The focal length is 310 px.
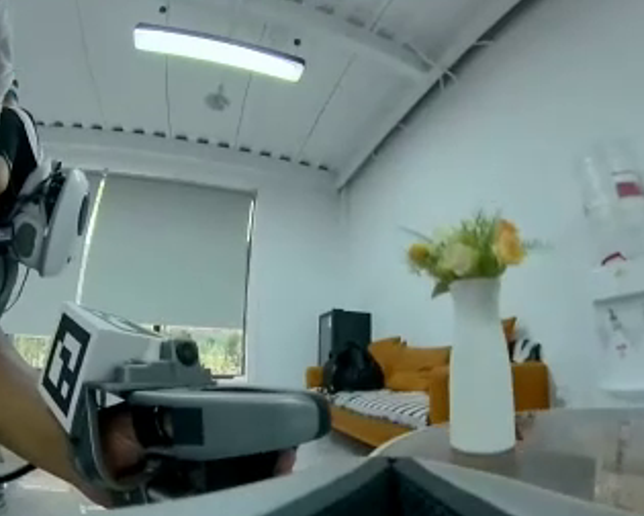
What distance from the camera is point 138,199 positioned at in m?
3.424

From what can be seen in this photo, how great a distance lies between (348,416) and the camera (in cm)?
158.2

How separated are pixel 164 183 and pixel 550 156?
12.363ft

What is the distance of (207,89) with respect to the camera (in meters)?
2.832

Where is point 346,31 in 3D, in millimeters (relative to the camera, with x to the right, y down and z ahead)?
(108, -1688, 2093)

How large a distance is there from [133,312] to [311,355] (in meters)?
1.948

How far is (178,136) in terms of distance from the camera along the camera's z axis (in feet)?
11.368

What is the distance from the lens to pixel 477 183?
1.856m

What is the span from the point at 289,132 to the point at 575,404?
3.498 m

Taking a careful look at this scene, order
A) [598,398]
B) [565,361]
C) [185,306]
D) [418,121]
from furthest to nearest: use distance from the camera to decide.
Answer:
[185,306] > [418,121] > [565,361] > [598,398]

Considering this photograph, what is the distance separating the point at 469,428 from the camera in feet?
1.113

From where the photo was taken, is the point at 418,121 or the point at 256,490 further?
the point at 418,121

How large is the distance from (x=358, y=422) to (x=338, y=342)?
4.311 ft

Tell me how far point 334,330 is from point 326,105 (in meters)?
2.195

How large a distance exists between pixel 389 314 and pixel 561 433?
7.618 feet

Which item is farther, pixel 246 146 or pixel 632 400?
pixel 246 146

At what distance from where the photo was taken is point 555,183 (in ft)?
4.248

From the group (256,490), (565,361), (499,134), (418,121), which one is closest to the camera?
(256,490)

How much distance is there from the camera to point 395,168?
291.9 cm

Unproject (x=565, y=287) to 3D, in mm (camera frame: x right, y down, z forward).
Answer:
(1130, 113, 1155)

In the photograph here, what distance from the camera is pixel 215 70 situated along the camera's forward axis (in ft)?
8.650

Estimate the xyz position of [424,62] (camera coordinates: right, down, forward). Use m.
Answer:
(0.766, -1.650, 2.292)

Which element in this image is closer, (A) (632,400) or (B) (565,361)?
(A) (632,400)
